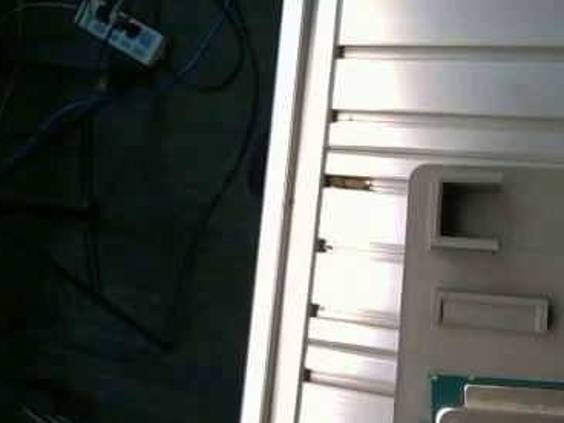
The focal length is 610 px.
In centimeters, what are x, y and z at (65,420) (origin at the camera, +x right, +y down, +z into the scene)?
(-43.7, 42.2, 118.5)

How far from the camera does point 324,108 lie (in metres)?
0.334

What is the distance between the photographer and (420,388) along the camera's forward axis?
0.302 meters

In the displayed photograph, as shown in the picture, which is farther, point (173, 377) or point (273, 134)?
point (173, 377)

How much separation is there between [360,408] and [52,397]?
1.054 meters

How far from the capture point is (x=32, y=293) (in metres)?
1.235

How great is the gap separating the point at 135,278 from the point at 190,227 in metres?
0.151

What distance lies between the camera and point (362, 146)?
0.331 m

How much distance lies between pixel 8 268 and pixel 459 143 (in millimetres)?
1165

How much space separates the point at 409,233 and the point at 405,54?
0.096 metres

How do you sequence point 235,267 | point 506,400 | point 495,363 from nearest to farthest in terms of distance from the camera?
point 506,400 < point 495,363 < point 235,267

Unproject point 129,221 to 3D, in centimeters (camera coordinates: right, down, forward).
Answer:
(-30.3, 2.0, 118.8)

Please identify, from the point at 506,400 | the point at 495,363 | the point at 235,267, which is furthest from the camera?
the point at 235,267

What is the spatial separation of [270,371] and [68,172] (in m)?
1.018

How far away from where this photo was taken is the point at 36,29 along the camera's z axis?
1271 mm

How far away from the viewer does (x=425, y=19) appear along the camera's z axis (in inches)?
12.92

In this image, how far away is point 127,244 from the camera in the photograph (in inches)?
46.64

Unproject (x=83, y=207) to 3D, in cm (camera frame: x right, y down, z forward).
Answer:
(-40.6, -0.8, 121.9)

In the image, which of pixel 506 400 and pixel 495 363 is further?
pixel 495 363

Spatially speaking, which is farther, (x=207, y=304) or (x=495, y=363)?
(x=207, y=304)

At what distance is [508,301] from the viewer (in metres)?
0.293

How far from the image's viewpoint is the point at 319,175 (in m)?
0.331

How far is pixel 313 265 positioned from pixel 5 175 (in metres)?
1.125
